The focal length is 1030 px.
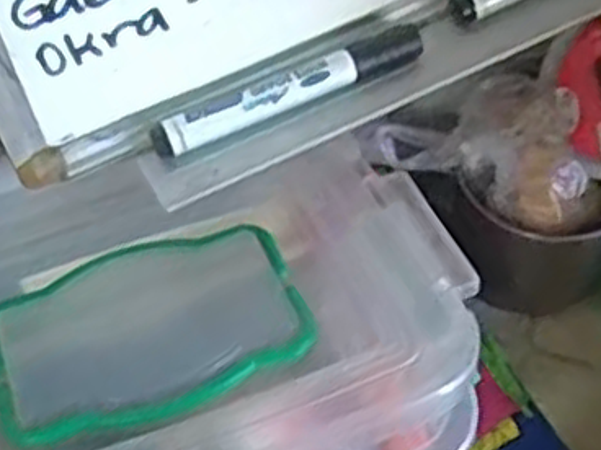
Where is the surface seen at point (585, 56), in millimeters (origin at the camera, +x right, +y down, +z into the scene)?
(167, -98, 614)

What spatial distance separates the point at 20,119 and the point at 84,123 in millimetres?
34

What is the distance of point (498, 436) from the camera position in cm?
64.2

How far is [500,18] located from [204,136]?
0.16 metres

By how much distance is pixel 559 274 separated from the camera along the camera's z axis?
2.164 ft

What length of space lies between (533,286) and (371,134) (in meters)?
0.15

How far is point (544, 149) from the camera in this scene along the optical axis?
60.6cm

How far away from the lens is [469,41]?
0.52 metres

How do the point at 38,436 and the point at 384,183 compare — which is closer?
the point at 38,436

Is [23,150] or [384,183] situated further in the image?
[384,183]

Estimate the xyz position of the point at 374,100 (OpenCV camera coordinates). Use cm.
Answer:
(3.6, -6.1, 50.9)

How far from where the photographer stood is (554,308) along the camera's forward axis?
0.68 meters

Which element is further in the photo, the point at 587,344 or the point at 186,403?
the point at 587,344

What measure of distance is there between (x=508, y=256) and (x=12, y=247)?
325mm

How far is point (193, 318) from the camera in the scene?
0.52 meters

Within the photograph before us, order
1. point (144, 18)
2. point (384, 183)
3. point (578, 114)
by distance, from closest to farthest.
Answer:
point (144, 18), point (384, 183), point (578, 114)

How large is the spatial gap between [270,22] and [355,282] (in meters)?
0.13

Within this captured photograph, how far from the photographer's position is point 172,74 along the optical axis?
0.47 meters

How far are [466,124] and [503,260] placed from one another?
113 millimetres

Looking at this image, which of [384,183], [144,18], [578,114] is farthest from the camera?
[578,114]

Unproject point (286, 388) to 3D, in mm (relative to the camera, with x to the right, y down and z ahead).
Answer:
(-6, 75, 466)

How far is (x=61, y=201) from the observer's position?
1.738ft

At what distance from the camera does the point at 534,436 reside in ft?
2.11
